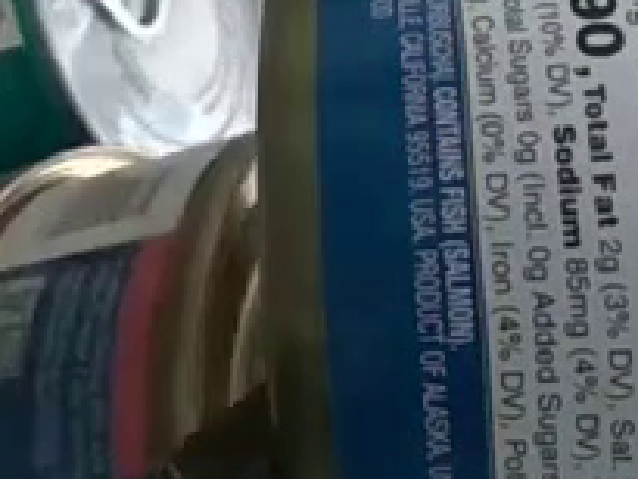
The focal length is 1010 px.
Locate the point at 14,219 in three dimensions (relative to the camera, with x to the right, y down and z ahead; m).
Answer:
(-0.041, -0.003, 0.147)

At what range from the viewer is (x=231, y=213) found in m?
0.12

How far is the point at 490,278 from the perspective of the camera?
7.0 centimetres

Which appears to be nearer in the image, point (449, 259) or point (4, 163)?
point (449, 259)

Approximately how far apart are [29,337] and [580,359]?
3.17 inches

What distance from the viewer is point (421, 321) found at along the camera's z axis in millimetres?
70

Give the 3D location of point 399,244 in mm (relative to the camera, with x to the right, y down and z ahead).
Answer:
(6, 0, 71)

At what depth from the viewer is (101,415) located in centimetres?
12.1

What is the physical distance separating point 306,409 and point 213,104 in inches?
6.23

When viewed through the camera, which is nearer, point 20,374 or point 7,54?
point 20,374

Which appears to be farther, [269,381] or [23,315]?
[23,315]

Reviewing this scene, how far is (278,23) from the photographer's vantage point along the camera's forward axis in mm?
79

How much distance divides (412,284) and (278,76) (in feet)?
0.06

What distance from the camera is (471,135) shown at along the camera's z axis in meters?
0.07

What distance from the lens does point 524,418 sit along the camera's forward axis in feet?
0.23

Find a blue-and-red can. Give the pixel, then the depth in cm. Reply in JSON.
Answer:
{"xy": [558, 253], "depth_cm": 7.0}

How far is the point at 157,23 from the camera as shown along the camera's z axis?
0.679 ft
